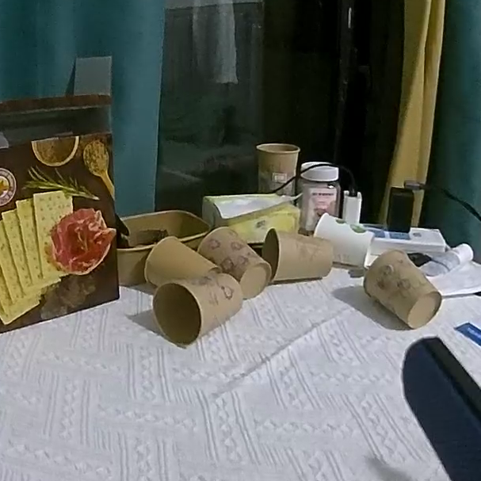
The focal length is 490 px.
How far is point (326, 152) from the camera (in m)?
1.358
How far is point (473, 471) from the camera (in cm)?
7.2
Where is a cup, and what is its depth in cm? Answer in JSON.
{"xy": [200, 304], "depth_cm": 49.6}
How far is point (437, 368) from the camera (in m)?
0.094
